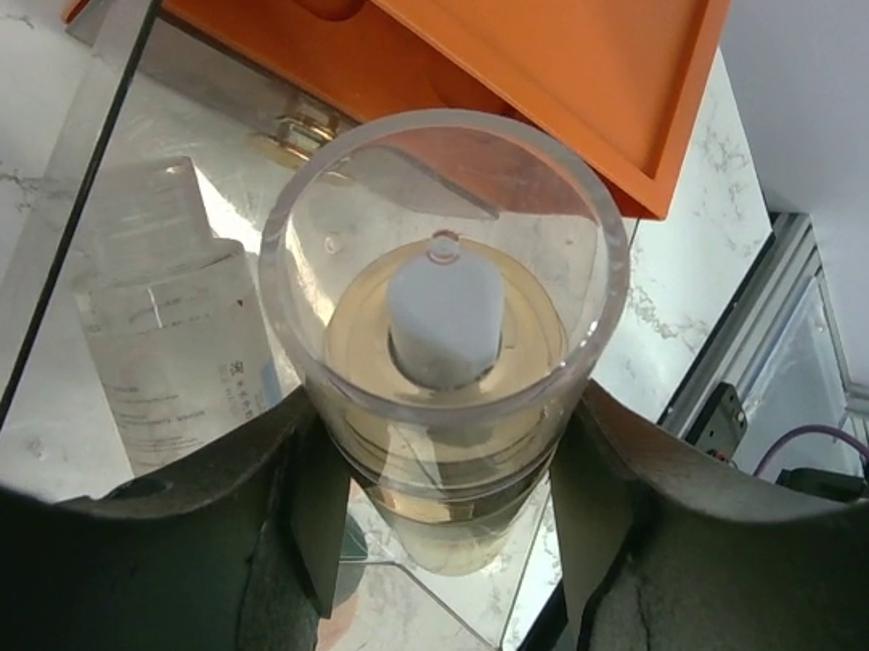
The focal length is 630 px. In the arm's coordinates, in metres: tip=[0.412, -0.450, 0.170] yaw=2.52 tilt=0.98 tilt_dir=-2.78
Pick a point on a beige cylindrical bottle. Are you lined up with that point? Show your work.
Beige cylindrical bottle: at (444, 333)
Where the gripper would land if it went straight down: (225, 298)
Gap right in the image ≈ -0.036 m (as if seen from straight overhead; perspective puts the point's pixel right of the landing spot)
Gap up in the image ≈ 0.018 m (as if seen from straight overhead; perspective puts the point's pixel below the landing spot)
Image right, in the arm's axes = (cos(yaw), sin(yaw)) = (cos(2.52), sin(2.52)) = (-0.813, 0.582)
Image up, in the arm's axes = (-sin(yaw), cos(yaw)) = (-0.582, -0.813)
Move = gap right · image right + gap up · image up = -0.036 · (-0.813, 0.582) + 0.018 · (-0.582, -0.813) = (0.019, -0.036) m
Goal = tip + move = (0.412, -0.450) + (0.019, -0.036) = (0.431, -0.486) m
Length of the move = √(0.019² + (-0.036)²) = 0.041 m
Lined up (within 0.02 m)? 0.041 ≥ 0.02, so no
